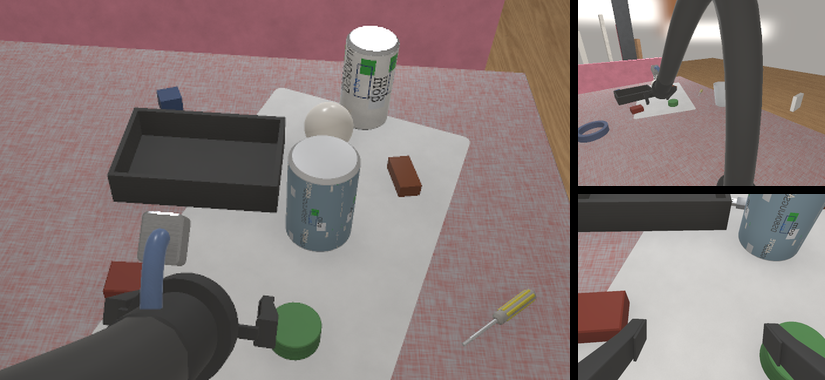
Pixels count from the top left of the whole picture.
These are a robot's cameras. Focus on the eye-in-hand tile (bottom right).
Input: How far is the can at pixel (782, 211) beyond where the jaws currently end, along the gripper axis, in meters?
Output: 0.054 m
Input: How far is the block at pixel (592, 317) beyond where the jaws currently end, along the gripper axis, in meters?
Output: 0.021 m
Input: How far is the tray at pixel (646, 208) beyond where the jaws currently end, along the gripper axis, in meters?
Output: 0.109 m
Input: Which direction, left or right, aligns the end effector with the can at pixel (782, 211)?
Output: Right
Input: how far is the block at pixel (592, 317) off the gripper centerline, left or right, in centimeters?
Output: Left: 9.1 cm
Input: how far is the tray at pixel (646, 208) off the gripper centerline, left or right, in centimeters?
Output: Left: 6.2 cm
